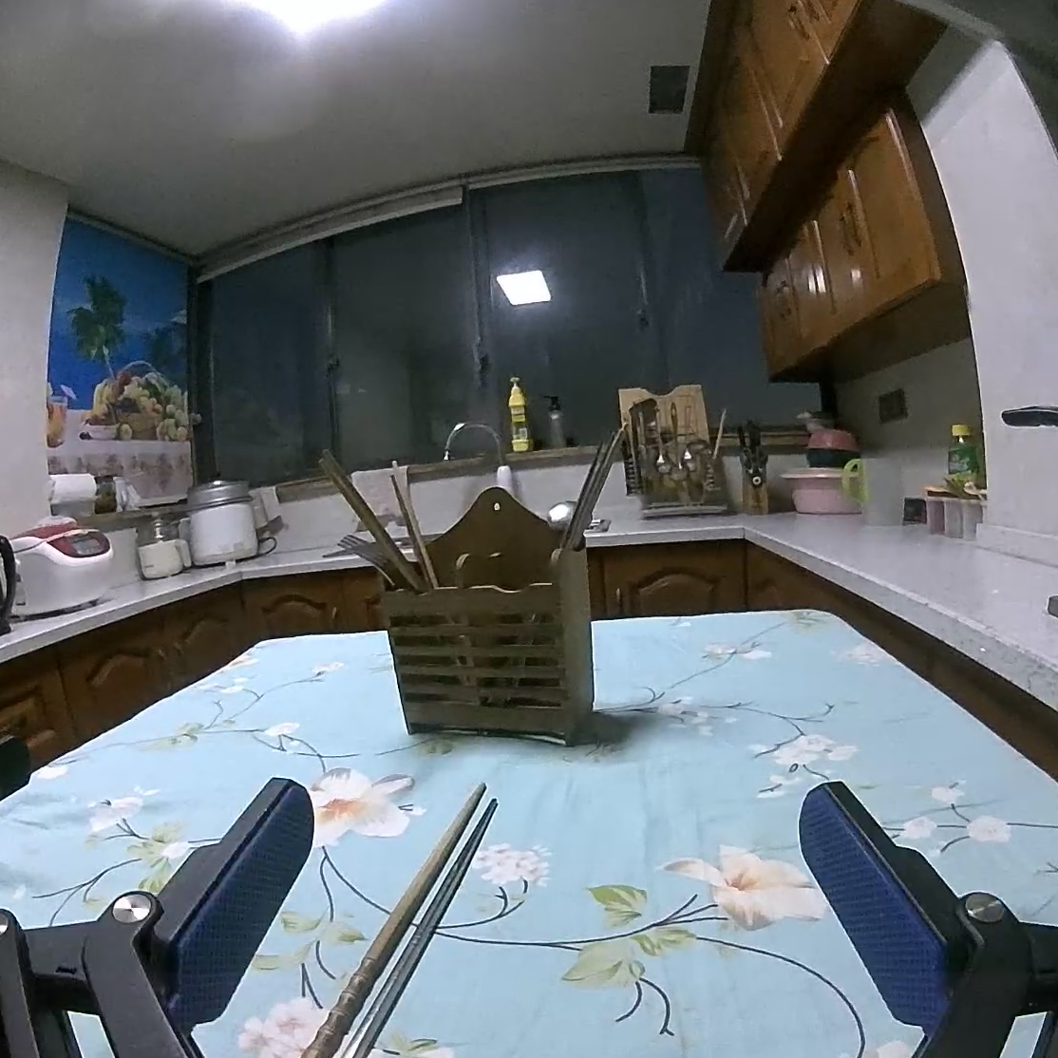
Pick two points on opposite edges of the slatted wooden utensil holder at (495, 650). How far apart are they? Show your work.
True size ≈ 18.6 cm
Opposite edges: (481, 495), (490, 731)
Size in pixels = √((490 - 481)² + (731 - 495)²) = 236 px
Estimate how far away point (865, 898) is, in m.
0.08
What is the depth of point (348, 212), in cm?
195.2
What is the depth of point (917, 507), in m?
1.25
